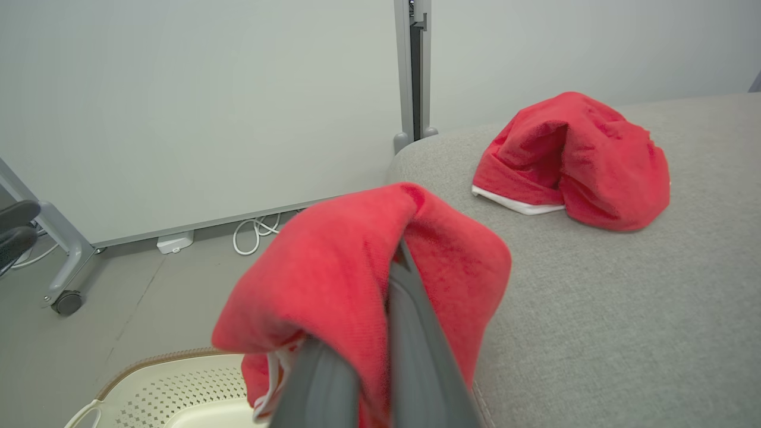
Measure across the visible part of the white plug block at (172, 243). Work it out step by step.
True size ≈ 9.9 cm
Endpoints: (158, 247), (193, 239)
Size in pixels = √((193 - 158)² + (247 - 239)²) = 36 px
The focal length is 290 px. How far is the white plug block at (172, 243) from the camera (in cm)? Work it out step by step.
Distance from the camera = focal length · true size / size in pixels = 290 · 9.9 / 36 = 79.8 cm
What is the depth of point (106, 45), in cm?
53.2
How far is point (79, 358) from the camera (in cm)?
60.7
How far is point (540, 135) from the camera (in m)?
0.253
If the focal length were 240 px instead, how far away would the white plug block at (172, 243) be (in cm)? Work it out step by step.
Distance from the camera = focal length · true size / size in pixels = 240 · 9.9 / 36 = 66.0 cm
